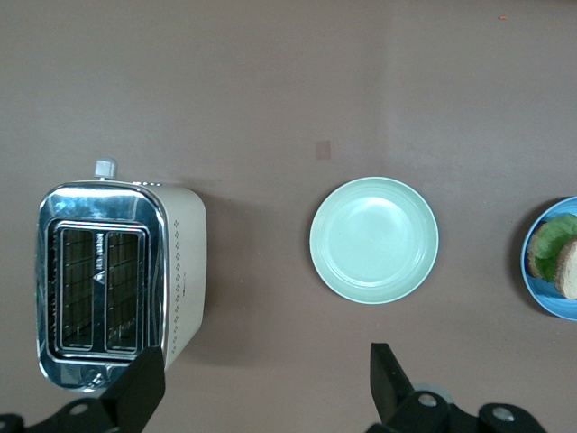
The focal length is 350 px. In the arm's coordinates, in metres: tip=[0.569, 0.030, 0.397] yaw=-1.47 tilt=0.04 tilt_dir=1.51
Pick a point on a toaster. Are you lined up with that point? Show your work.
Toaster: pixel (121, 247)
Where the gripper would land: (295, 238)
Gap right in the picture ~ -0.207 m
Gap up in the picture ~ 0.012 m, ignoring height (the point only appears below the landing spot because of the viewpoint)
Picture right, in the arm's axes = (cos(yaw), sin(yaw)) = (cos(-1.47), sin(-1.47)) = (0.101, -0.995)
Picture up, in the arm's axes = (-sin(yaw), cos(yaw)) = (0.995, 0.101)
Move = gap right * picture right + gap up * picture up = -0.207 * (0.101, -0.995) + 0.012 * (0.995, 0.101) = (-0.009, 0.207) m
New position = tip + move = (0.569, 0.030) + (-0.009, 0.207) = (0.560, 0.237) m
Distance to move = sqrt((-0.009)**2 + 0.207**2) = 0.207 m
Lined up (within 0.02 m)? 0.207 >= 0.02, so no
